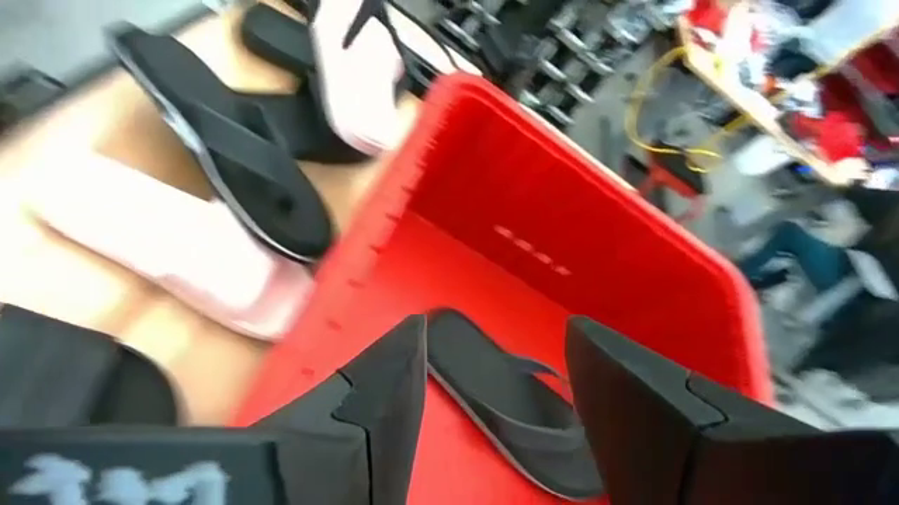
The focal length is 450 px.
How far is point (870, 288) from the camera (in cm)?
188.3
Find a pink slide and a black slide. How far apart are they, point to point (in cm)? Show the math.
Pink slide: pixel (163, 232), depth: about 40.0 cm
Black slide: pixel (526, 418), depth: about 50.2 cm
Gap across the image: about 39.5 cm
Depth gap = 50.2 - 40.0 = 10.2 cm
Total distance = sqrt(gap across the image^2 + depth gap^2) = sqrt(39.5^2 + 10.2^2) = 40.8 cm
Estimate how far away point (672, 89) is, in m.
2.530
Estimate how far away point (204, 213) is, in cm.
42.4
